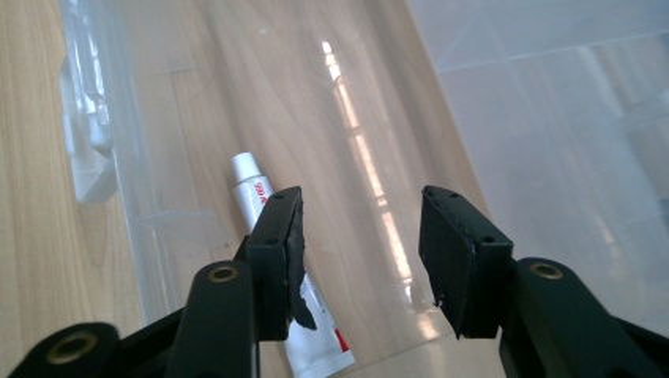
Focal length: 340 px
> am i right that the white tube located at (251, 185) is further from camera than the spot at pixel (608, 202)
No
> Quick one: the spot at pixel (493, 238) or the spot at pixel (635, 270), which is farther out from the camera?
spot at pixel (635, 270)
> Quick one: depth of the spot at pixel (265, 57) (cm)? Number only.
24.2
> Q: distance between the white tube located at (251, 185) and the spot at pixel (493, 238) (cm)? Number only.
14.6
